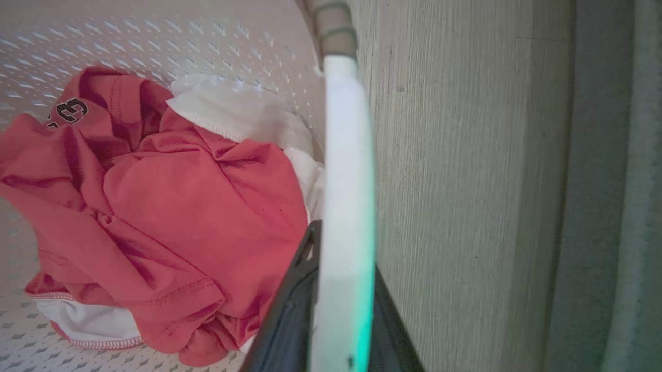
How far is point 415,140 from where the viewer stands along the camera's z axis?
8.18 inches

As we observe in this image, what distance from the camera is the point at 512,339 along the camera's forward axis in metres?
0.192

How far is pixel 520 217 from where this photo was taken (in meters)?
0.198

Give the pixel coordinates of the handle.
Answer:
(346, 155)

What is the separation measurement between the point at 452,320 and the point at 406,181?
4.58 inches

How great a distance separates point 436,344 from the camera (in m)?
0.201

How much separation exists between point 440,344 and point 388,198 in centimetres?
12.4

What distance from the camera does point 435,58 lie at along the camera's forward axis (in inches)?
8.10

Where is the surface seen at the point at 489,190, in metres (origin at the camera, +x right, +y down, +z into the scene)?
(0.125, 0.007, 0.198)

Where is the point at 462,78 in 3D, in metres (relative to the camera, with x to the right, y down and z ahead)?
(0.106, -0.084, 0.202)

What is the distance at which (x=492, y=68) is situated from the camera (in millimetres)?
198

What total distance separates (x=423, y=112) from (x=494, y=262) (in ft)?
0.430

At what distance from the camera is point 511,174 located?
0.645ft

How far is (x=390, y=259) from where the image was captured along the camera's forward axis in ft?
0.683

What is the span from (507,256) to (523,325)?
5.5cm
